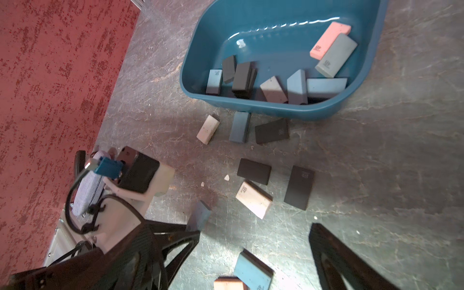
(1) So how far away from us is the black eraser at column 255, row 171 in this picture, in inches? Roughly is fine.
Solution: 9in
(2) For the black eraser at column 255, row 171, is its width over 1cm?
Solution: Yes
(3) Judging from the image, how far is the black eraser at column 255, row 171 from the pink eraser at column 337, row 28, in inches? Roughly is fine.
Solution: 8in
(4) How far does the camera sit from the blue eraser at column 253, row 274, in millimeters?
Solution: 196mm
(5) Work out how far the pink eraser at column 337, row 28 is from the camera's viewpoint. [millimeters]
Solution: 209mm
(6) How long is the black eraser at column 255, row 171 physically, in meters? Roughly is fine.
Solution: 0.05m
